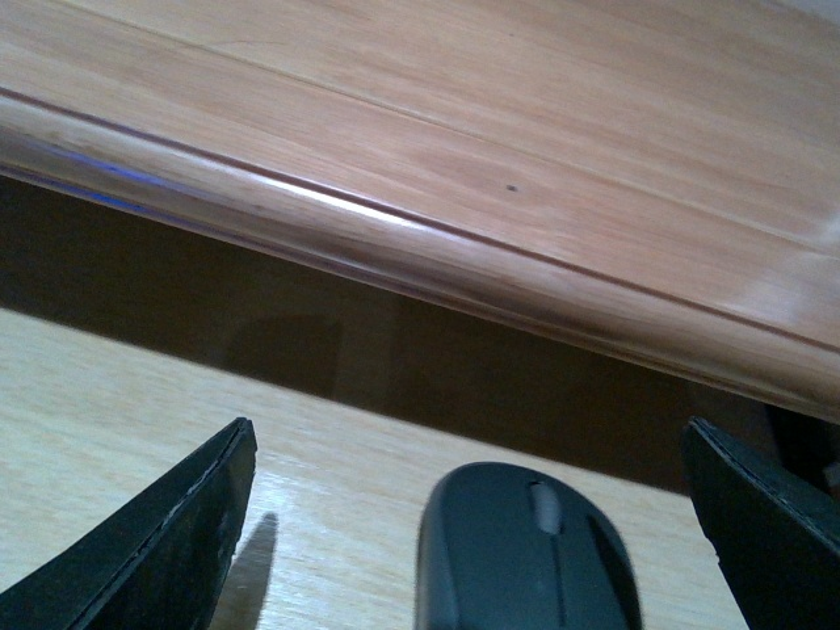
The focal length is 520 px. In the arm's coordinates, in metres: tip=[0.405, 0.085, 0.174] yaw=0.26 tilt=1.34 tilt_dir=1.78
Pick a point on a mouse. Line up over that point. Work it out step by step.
Mouse: pixel (525, 553)
Spot straight below the gripper: (387, 574)
Offset right in the picture ≈ 0.029 m
Offset up in the picture ≈ -0.004 m
Picture right, in the arm's axes = (cos(yaw), sin(yaw)) = (cos(0.26), sin(0.26)) = (0.966, 0.257)
Picture up, in the arm's axes = (-sin(yaw), cos(yaw)) = (-0.257, 0.966)
Move = offset right × picture right + offset up × picture up = 0.029 × (0.966, 0.257) + (-0.004) × (-0.257, 0.966) = (0.029, 0.004) m
Target = tip + move = (0.405, 0.085) + (0.029, 0.004) = (0.434, 0.089) m
Length of the move = √(0.029² + 0.004²) = 0.029 m
Already lined up (within 0.02 m)? 0.029 ≥ 0.02, so no
